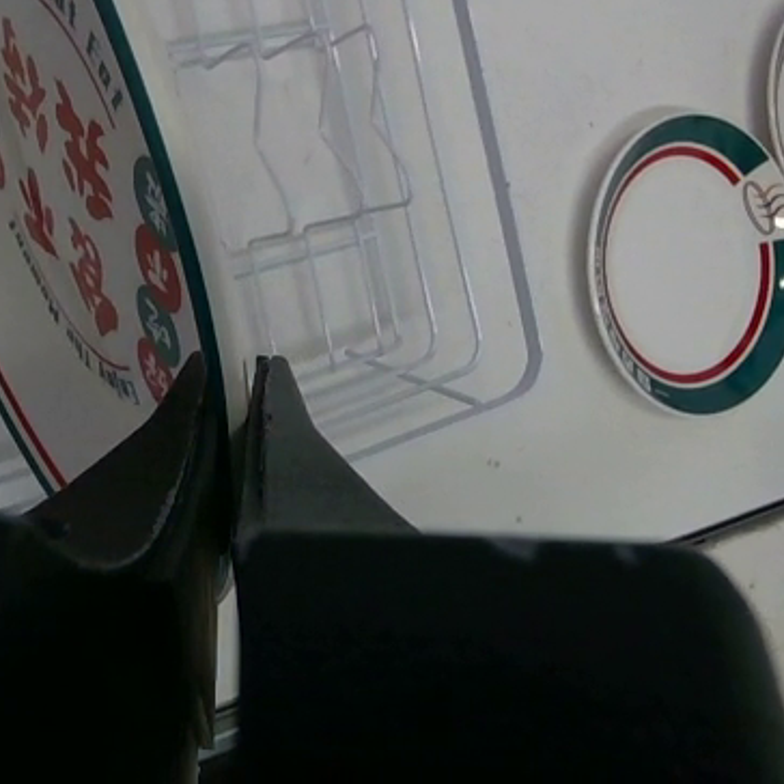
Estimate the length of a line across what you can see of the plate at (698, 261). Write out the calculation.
Physical size ≈ 20.2 cm
Edges: (696, 115), (696, 414)
Size in the image = 414 − 115 = 299 px
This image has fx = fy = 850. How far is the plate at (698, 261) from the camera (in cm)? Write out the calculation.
Depth = focal length × physical size ÷ size in the image = 850 × 20.2 ÷ 299 = 57.4 cm
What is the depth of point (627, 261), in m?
0.546
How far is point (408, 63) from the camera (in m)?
0.481
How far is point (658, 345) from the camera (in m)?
0.556
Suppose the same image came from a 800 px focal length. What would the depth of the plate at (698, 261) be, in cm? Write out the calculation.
Depth = focal length × physical size ÷ size in the image = 800 × 20.2 ÷ 299 = 54.0 cm
